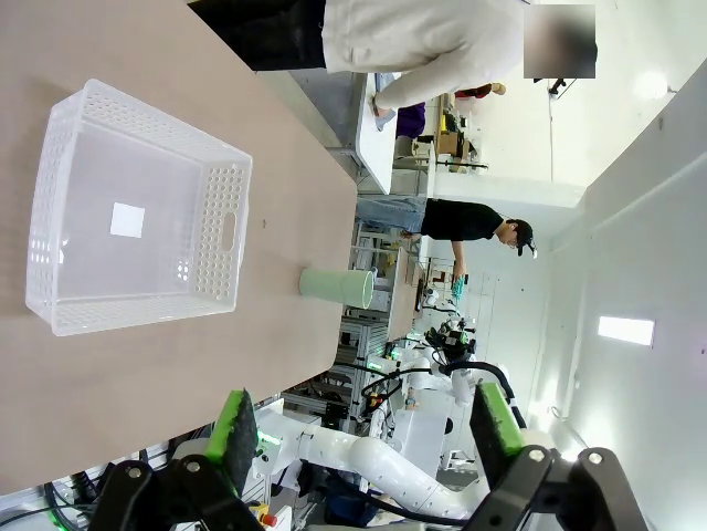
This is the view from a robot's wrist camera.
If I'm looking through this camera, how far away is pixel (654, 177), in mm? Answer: about 2856 millimetres
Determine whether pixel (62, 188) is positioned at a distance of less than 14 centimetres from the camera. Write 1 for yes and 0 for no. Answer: 0
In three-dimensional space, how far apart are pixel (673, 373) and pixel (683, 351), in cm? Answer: about 19.6 centimetres
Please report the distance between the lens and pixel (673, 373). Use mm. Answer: about 2224 millimetres
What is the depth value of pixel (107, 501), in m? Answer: about 0.077 metres
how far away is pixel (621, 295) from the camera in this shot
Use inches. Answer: about 131.1 inches
